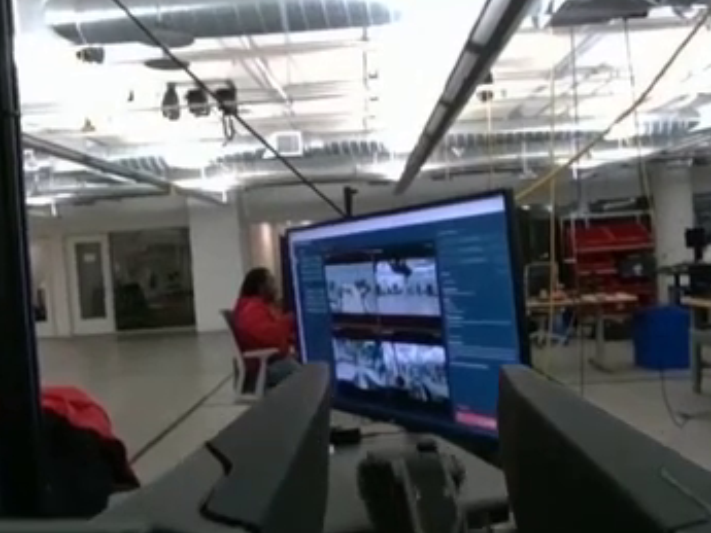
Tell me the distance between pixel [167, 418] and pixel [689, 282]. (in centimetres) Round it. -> about 461cm
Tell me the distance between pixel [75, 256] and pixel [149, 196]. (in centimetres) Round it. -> about 83cm
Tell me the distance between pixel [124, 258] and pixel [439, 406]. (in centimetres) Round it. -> about 518cm
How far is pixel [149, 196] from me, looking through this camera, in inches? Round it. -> about 233in
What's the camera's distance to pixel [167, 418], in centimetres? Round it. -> about 494cm
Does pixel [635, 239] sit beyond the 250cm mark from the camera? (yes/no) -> yes
